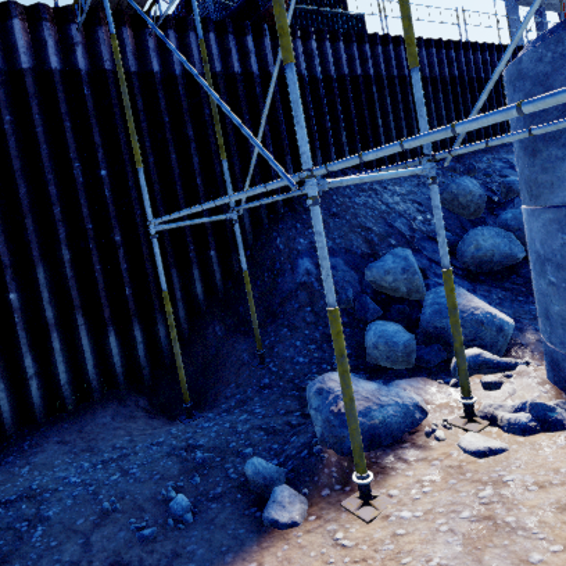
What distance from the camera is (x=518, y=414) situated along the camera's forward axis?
4.40 m

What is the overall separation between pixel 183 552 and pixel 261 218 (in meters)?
7.53

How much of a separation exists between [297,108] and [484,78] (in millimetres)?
15464

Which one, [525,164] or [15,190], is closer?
[525,164]

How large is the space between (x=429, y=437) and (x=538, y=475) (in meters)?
1.31

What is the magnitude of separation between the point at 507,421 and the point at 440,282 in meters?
5.08

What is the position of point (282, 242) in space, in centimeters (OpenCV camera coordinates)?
(-5, -98, 1019)

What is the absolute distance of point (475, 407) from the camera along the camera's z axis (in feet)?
16.5

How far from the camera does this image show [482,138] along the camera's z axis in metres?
15.6

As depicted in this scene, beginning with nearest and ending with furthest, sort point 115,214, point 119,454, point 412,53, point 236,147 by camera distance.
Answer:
point 412,53 < point 119,454 < point 115,214 < point 236,147

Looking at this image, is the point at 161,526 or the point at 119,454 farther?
the point at 119,454

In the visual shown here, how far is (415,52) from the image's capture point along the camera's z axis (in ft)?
13.6

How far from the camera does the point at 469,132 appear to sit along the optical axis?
15.3 meters

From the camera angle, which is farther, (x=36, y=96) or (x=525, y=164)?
(x=36, y=96)

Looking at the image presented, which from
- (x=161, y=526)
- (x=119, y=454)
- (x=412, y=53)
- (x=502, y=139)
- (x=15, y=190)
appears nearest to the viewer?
(x=502, y=139)

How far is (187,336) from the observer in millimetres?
9493

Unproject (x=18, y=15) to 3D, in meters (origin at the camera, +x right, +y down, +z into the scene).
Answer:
(-4.83, -4.88, 7.46)

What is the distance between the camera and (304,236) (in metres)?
10.3

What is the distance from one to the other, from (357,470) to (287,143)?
28.9 feet

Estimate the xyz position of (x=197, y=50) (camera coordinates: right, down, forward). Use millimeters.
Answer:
(-1930, -5228, 9491)

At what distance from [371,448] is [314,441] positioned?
0.59 meters

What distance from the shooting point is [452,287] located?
4.48 metres

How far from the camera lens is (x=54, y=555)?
4.42 m
